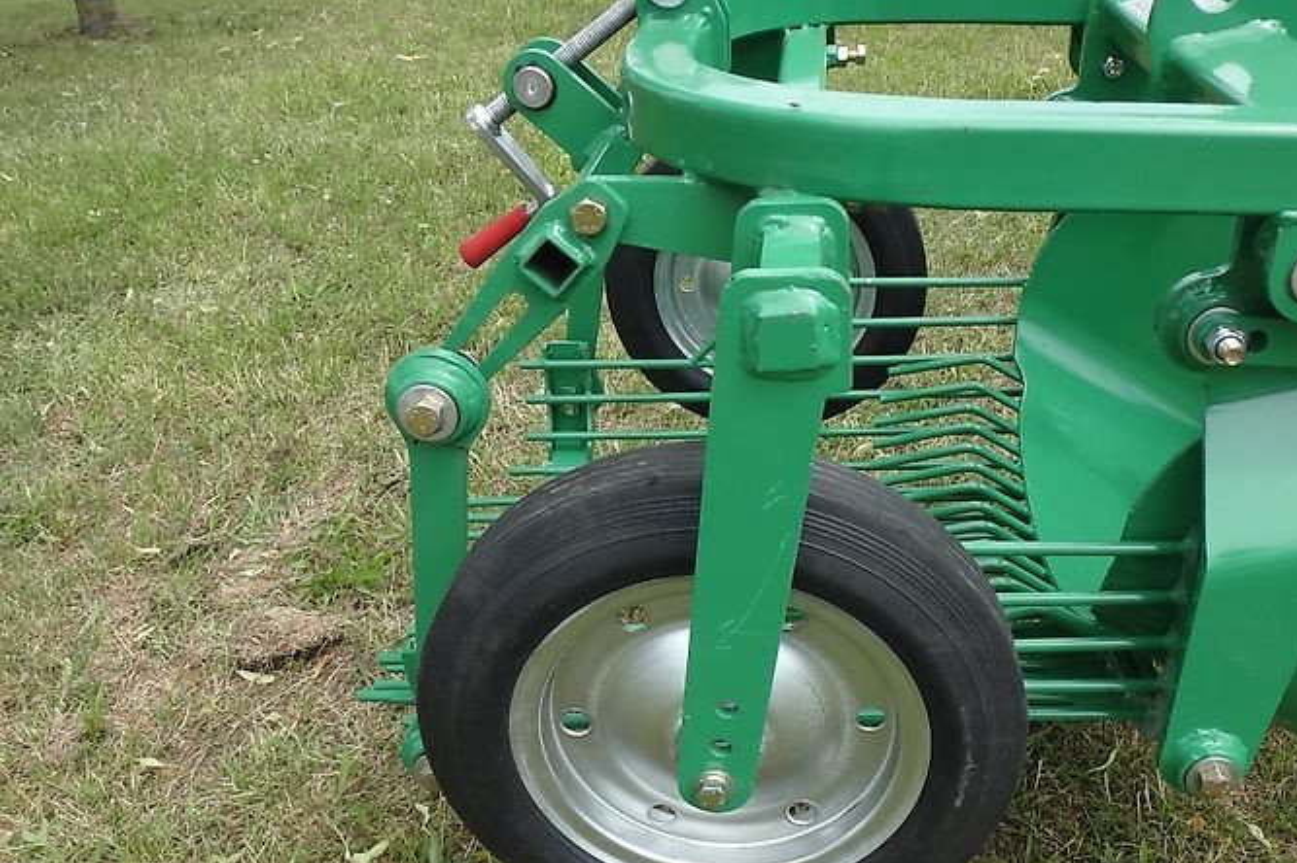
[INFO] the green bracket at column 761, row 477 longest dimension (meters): 0.36
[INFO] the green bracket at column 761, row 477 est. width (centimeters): 6
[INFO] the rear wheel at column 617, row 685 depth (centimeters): 134
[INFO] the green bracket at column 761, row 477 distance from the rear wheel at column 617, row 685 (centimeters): 22
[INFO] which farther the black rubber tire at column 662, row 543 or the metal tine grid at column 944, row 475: metal tine grid
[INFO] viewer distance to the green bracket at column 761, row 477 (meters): 1.19
